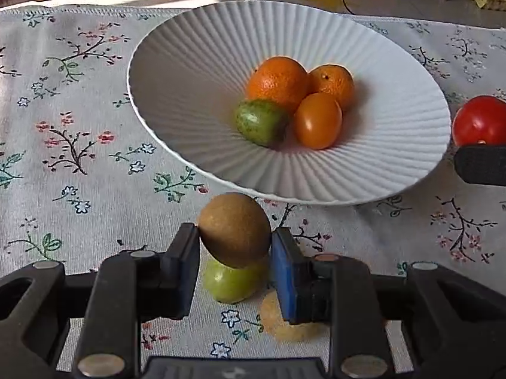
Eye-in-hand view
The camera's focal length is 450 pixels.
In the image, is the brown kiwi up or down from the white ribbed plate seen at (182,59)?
Down
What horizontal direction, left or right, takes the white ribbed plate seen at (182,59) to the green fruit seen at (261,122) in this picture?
Right
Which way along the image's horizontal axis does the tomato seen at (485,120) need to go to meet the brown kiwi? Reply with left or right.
Left
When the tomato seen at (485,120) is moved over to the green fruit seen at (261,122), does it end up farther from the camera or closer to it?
Farther
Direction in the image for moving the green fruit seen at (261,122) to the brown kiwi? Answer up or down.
Down
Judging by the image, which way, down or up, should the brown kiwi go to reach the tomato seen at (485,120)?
Up
